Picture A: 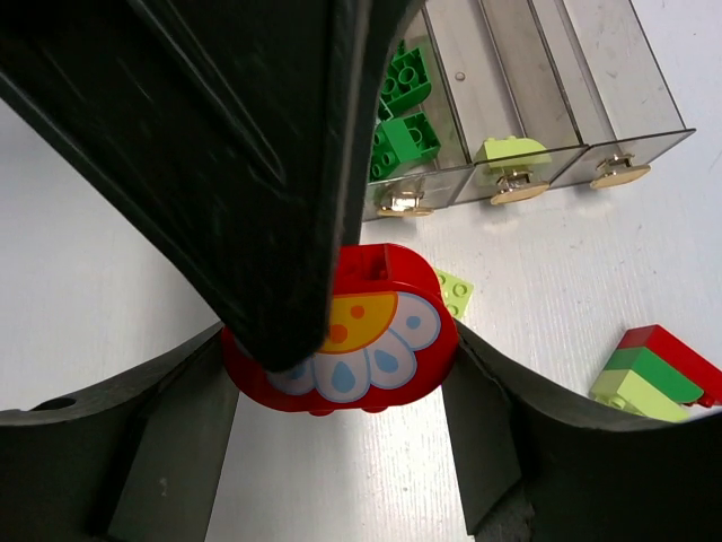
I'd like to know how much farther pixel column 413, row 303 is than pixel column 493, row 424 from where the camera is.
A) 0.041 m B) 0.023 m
B) 0.023 m

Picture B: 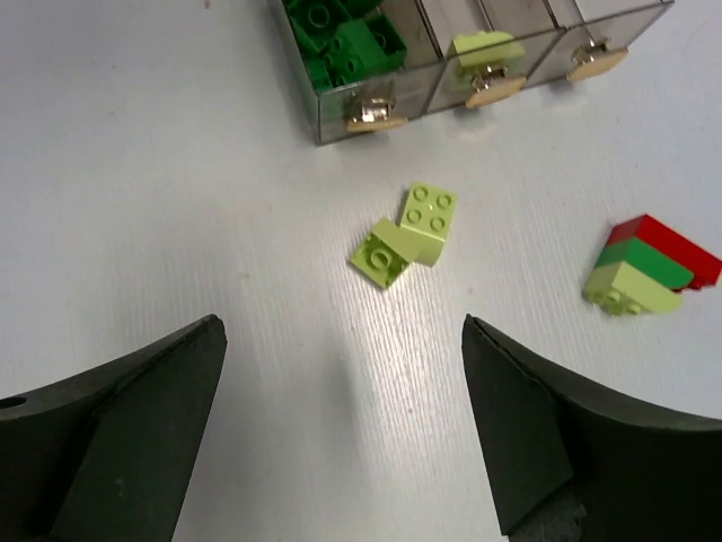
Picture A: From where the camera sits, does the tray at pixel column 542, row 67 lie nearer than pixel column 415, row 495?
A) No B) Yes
A) No

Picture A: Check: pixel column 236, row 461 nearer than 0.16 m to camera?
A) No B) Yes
A) No

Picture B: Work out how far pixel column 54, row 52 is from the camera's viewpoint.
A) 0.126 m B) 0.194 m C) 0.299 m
C) 0.299 m

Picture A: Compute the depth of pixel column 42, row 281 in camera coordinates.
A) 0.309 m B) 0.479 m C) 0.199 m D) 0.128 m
A) 0.309 m

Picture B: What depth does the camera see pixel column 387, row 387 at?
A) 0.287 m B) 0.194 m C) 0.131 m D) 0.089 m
A) 0.287 m

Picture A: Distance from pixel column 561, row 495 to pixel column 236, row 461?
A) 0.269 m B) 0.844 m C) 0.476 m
A) 0.269 m

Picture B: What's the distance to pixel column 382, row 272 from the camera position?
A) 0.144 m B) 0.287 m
B) 0.287 m

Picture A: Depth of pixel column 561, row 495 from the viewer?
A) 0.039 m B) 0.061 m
B) 0.061 m

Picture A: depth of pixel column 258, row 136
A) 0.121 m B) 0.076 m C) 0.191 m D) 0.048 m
B) 0.076 m

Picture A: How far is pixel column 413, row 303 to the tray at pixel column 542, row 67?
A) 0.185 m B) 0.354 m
B) 0.354 m

